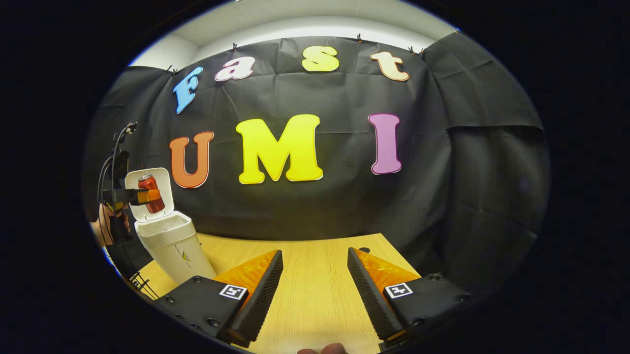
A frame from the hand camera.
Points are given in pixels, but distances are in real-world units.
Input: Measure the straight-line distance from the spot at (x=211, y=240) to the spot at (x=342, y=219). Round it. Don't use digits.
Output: seventy-two centimetres
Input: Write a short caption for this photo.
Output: A gripper's fisheye view of a tabletop workspace beneath bright, colourful lettering.
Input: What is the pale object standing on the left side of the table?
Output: It is a small white bin with its lid open.
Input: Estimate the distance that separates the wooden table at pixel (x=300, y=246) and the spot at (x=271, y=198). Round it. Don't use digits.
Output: twenty-nine centimetres
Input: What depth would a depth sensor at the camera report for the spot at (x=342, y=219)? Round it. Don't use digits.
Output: seventy-two centimetres
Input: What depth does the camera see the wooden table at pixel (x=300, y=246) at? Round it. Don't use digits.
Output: seventy centimetres
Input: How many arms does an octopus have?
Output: An octopus has eight arms.
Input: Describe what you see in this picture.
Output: A fisheye view shows a wooden table in front of a black cloth backdrop, with two dark and orange gripper fingers reaching in from the bottom. Colourful letters on the cloth spell "Fast UMI". On the left, another gripper holds a red can by an open white bin.
